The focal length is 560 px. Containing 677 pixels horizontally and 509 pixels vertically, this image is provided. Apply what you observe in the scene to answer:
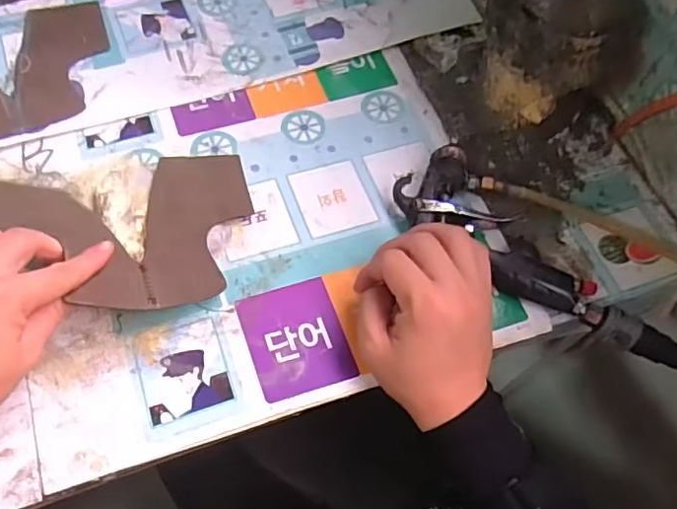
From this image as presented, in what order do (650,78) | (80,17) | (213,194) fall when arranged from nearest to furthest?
(213,194) < (650,78) < (80,17)

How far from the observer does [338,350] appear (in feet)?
1.352

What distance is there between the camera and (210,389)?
1.264 feet

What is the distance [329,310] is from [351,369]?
0.162ft

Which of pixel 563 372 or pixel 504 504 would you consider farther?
pixel 563 372

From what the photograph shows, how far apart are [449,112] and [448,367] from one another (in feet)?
0.870

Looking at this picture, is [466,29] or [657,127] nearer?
[657,127]

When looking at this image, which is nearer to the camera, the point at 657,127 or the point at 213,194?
the point at 213,194

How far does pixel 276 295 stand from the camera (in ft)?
1.415

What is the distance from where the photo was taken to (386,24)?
23.08 inches

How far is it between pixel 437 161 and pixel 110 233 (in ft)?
0.885

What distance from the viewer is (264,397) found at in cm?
38.4

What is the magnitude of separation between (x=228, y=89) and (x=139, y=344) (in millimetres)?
261

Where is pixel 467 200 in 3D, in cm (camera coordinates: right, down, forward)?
(11.0, -4.4, 49.5)

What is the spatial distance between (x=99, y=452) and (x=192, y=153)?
0.853 feet

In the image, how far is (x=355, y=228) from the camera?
1.543 feet

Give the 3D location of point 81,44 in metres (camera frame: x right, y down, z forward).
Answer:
(-0.248, -0.199, 0.546)

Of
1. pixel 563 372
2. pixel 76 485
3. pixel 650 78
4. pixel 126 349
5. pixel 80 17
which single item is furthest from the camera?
pixel 563 372

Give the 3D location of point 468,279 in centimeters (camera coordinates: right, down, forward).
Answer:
(8.8, 1.9, 38.7)

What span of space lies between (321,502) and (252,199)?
1.333 ft

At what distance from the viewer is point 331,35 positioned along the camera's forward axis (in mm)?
576

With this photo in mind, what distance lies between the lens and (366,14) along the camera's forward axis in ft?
1.947

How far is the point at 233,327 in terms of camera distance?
0.412 meters
